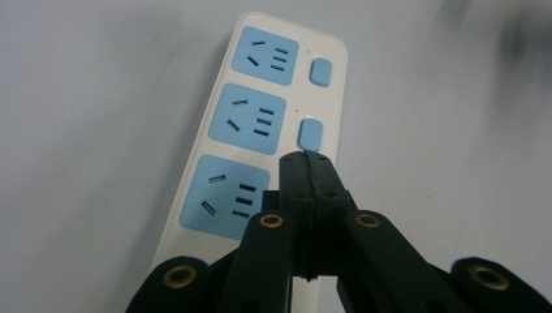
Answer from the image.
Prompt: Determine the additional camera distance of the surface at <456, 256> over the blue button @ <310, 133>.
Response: 0.026 meters

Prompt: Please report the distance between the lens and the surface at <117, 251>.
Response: 0.139 meters

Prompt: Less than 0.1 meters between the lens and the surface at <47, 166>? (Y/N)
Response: N

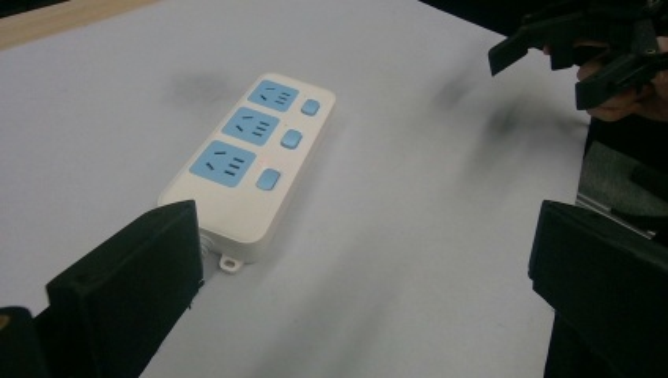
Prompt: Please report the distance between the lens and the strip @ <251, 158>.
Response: 0.239 meters

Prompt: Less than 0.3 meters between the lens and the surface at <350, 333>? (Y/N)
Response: Y

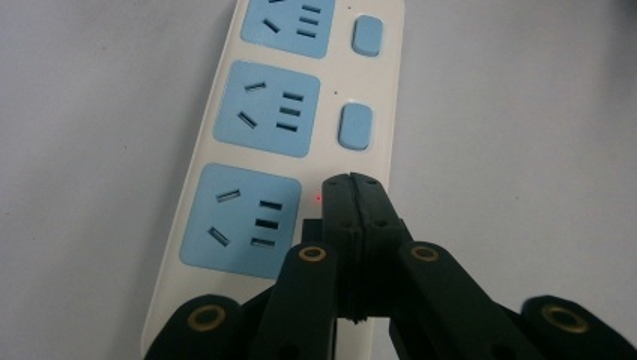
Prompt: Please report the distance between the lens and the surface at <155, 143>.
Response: 0.141 meters

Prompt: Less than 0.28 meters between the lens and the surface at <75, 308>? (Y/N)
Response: Y

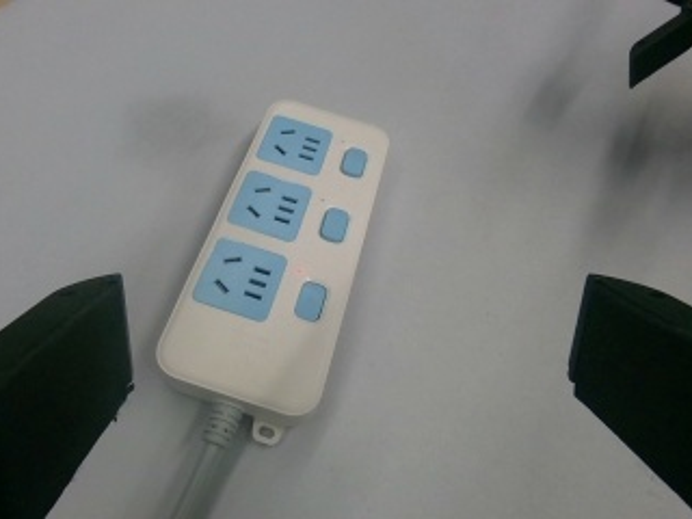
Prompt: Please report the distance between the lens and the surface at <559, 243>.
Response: 0.291 meters

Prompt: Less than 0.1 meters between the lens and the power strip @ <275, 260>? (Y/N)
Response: N

